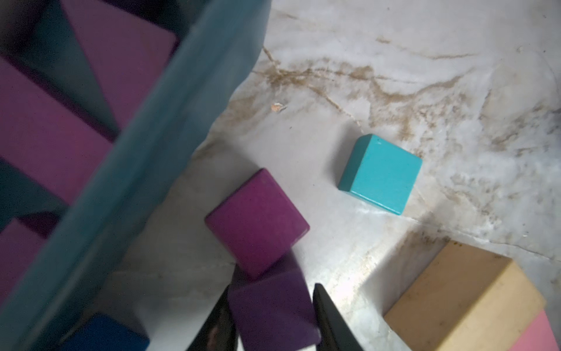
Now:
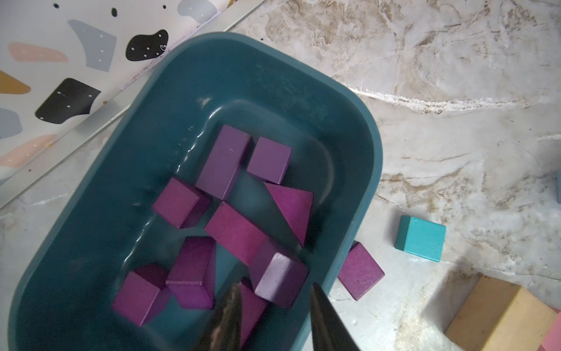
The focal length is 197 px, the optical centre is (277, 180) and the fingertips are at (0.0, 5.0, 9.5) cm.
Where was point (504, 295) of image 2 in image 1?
[484, 271]
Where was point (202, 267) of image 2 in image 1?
out of view
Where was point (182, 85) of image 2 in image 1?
out of view
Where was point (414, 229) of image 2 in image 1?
[374, 157]
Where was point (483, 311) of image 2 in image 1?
[447, 292]
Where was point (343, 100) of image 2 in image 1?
out of view
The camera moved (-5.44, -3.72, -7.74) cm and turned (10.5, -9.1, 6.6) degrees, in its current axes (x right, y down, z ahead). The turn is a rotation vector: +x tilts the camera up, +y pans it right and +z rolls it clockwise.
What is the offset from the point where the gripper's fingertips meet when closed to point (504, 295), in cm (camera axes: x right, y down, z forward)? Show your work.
Match in image 1: (484, 271)
Lens distortion: small
Without the rotation = (484, 271) rotated by (-10.5, 9.1, -6.6) degrees = (613, 312)
Disparity in x = 613 - 504 = 109 px
Pixels from centre = 613 - 277 = 336 px
Depth = (focal length * move right - pixels from centre * move ahead) / disparity = (197 * (-5.44) - 336 * (-7.74)) / 109 = (-1071.68 - (-2600.64)) / 109 = 1528.96 / 109 = 14.0 cm
Right of the camera ~ 16.2 cm
Down from the camera ~ 7.6 cm
Offset = (right, down, depth) - fingertips = (16.2, 7.6, 14.0) - (0.0, 5.0, 9.5) = (16.2, 2.6, 4.5) cm
Is that point where the fingertips would close? no
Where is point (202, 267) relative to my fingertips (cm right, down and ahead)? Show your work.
Match in image 1: out of view, so can't triangulate
Depth ~ 15.6 cm
Right of the camera ~ -5.9 cm
Down from the camera ~ 6.4 cm
Offset = (right, down, depth) - fingertips = (-5.9, 6.4, 15.6) - (0.0, 5.0, 9.5) = (-5.9, 1.4, 6.1) cm
Is that point where the fingertips would close? no
